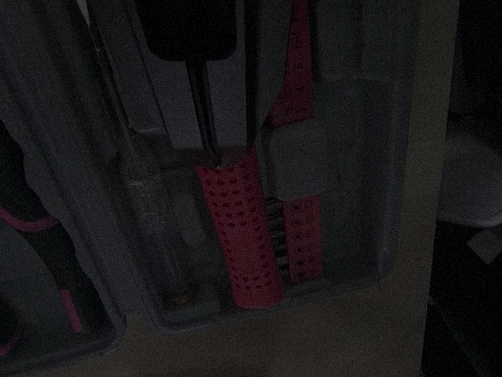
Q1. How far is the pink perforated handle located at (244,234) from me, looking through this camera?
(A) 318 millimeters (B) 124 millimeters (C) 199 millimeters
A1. (B) 124 millimeters

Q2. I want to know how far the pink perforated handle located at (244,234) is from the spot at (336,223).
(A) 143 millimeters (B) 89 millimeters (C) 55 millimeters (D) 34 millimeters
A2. (C) 55 millimeters

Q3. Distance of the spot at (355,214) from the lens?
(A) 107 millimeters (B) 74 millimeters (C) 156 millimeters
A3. (C) 156 millimeters

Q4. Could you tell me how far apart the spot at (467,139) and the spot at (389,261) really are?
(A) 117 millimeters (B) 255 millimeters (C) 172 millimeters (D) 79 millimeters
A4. (C) 172 millimeters

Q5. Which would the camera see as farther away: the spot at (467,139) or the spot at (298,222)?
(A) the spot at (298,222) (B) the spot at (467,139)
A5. (B) the spot at (467,139)

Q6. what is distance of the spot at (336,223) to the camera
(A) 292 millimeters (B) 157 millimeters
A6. (B) 157 millimeters

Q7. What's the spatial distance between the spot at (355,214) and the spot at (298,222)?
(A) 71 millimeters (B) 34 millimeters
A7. (B) 34 millimeters

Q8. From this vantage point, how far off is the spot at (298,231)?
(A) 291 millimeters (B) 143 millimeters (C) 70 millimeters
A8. (B) 143 millimeters

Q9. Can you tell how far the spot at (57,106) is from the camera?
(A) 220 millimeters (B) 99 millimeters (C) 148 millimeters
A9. (B) 99 millimeters

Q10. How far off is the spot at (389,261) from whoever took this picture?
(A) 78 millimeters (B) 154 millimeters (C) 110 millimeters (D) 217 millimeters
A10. (B) 154 millimeters

